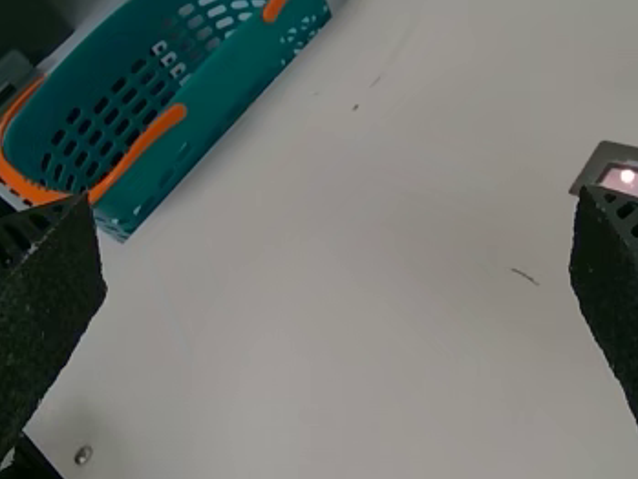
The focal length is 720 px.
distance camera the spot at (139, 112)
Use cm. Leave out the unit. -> 91.0
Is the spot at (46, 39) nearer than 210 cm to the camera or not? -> yep
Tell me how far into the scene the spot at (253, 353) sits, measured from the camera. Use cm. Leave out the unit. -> 52.5
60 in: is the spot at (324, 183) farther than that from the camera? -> nope
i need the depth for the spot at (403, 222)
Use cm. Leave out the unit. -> 53.4
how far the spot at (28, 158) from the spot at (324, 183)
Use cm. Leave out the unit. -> 39.9
